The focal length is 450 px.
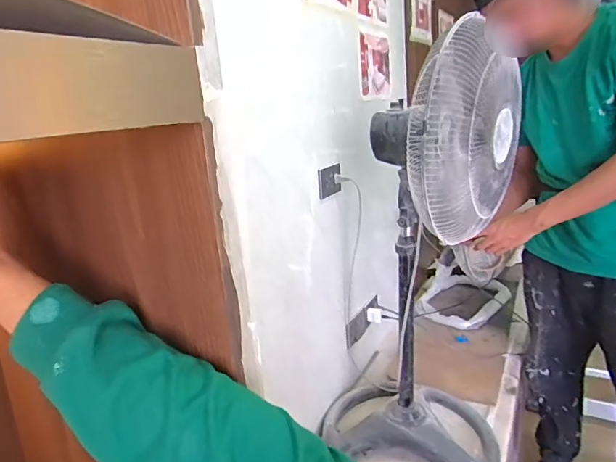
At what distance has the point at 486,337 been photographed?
5.092 feet

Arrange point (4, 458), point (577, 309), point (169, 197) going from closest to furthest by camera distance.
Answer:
1. point (169, 197)
2. point (4, 458)
3. point (577, 309)

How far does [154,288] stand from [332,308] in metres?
0.974

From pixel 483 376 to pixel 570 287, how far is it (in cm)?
35.0

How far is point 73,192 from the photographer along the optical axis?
32.6 centimetres

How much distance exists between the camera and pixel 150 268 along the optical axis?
0.304m

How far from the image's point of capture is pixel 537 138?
132.9cm

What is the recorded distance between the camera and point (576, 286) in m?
1.300

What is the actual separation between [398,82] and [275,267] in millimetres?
974

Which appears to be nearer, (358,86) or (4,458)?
(4,458)

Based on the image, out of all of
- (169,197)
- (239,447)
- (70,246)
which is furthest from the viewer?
(70,246)

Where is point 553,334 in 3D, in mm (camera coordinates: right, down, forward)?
(707, 301, 1376)

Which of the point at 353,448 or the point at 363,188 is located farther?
the point at 363,188

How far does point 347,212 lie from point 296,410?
1.744ft

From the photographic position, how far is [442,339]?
4.870ft

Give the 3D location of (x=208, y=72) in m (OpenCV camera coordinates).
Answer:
(-0.057, -0.090, 0.248)

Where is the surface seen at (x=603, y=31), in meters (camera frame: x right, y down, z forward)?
(0.688, -0.469, 1.101)

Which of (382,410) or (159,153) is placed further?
(382,410)

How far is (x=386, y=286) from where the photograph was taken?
5.780 feet

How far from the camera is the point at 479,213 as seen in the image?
85.2 centimetres

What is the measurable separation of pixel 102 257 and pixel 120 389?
4.47 inches

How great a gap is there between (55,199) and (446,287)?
1.701 meters

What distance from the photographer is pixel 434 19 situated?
208.5 centimetres
